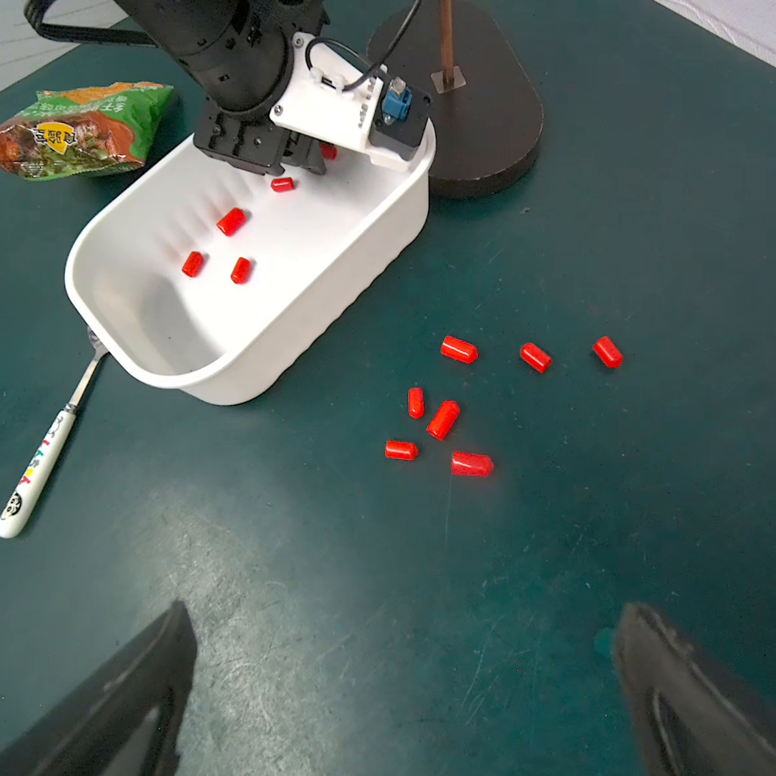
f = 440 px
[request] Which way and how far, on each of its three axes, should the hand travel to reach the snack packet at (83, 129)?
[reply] 0.262 m to the left; 0.102 m up; 0.350 m forward
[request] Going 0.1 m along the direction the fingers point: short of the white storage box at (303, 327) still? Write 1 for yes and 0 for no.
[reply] 1
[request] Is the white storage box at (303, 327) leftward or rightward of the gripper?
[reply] left
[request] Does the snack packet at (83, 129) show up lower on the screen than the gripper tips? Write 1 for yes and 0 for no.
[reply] 0
